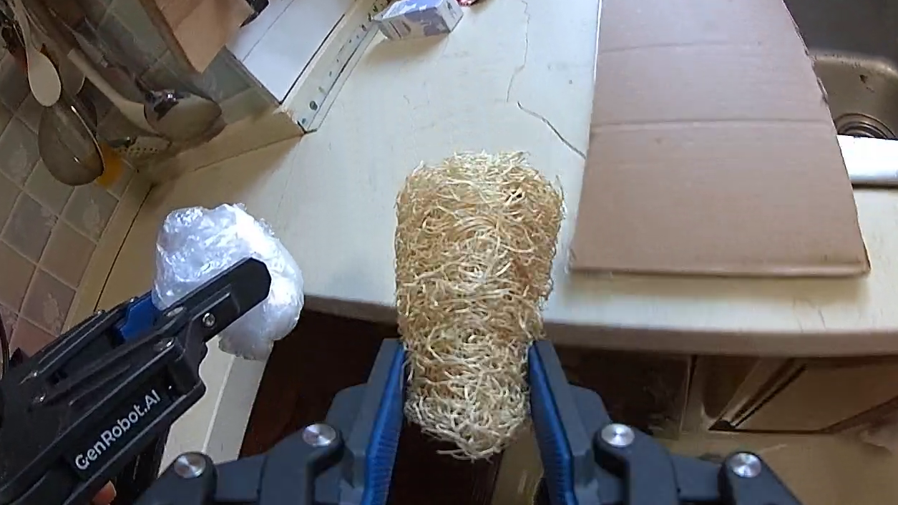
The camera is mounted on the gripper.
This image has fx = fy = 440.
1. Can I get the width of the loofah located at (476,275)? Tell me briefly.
Best guess: 1.5 inches.
